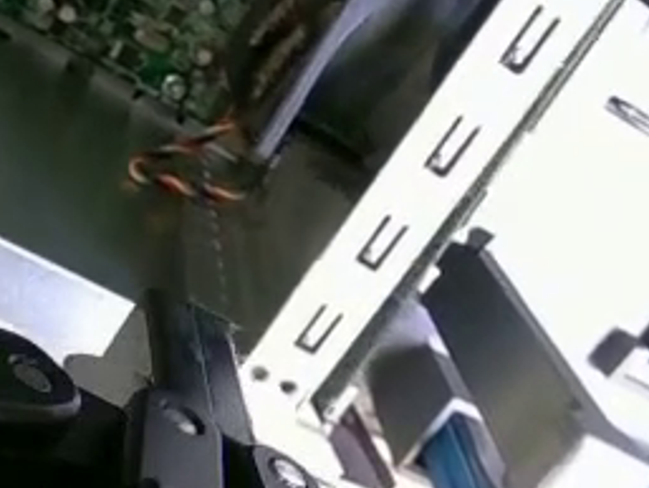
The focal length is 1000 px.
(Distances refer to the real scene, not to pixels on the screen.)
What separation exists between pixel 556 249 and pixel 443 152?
21.1cm

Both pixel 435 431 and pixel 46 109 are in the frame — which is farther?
pixel 435 431

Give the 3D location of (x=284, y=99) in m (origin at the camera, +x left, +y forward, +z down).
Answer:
(0.009, 0.204, -0.028)

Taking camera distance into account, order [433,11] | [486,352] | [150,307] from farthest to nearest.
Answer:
[486,352] > [433,11] > [150,307]

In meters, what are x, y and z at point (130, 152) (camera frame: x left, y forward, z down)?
(0.059, 0.303, -0.028)

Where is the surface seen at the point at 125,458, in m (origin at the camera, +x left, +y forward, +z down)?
(0.021, 0.104, 0.023)

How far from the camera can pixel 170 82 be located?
0.34 metres

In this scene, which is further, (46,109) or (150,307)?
(46,109)

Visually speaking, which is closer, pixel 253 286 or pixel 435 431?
pixel 253 286

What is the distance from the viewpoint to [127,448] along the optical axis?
4.19 inches

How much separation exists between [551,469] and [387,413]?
0.464 feet

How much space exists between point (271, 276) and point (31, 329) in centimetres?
5.7

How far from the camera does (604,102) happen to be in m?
0.37

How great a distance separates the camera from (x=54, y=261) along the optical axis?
0.695 ft

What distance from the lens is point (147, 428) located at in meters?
0.11

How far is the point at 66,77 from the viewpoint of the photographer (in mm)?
336

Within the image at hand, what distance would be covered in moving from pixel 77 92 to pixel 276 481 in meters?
0.24

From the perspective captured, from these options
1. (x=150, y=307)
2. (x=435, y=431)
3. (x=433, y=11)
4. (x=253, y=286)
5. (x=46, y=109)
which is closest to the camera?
(x=150, y=307)

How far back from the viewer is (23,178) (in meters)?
0.24

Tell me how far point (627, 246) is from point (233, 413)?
0.979ft

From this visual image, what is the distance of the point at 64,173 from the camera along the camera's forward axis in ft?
0.85

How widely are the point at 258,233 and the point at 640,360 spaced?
209 mm

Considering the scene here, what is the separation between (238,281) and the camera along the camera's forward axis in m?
0.25
